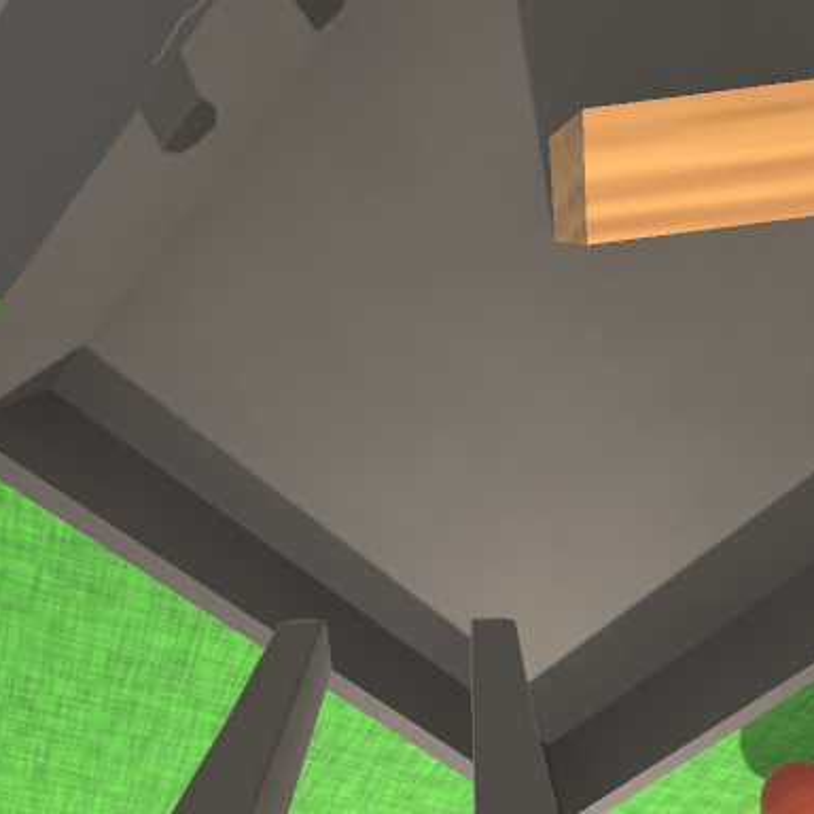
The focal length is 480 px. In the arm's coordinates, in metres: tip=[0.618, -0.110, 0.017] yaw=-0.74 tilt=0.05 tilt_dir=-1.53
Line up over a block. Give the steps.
Block: pixel (747, 155)
Where the gripper would land: (419, 455)
Error right in the picture: about 0.061 m
Error up in the picture: about 0.071 m
Picture right, in the arm's axes = (cos(yaw), sin(yaw)) = (cos(-0.74), sin(-0.74)) = (0.738, -0.674)
Picture up, in the arm's axes = (-sin(yaw), cos(yaw)) = (0.674, 0.738)
Move = error right * picture right + error up * picture up = 0.061 * (0.738, -0.674) + 0.071 * (0.674, 0.738) = (0.093, 0.011) m
Goal = tip + move = (0.618, -0.110) + (0.093, 0.011) = (0.711, -0.099) m
Length of the move = sqrt(0.093^2 + 0.011^2) = 0.094 m
Lined up before moving (within 0.02 m)? 0.094 >= 0.02, so no
